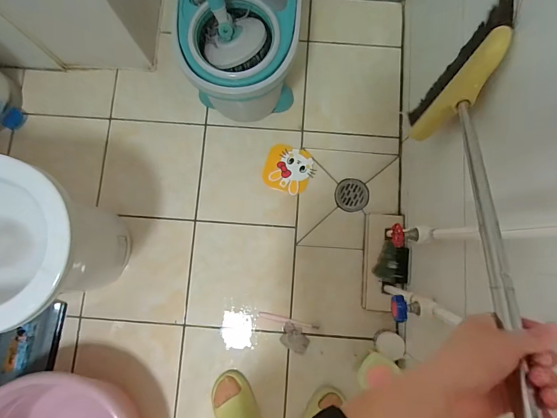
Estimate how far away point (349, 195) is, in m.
1.00
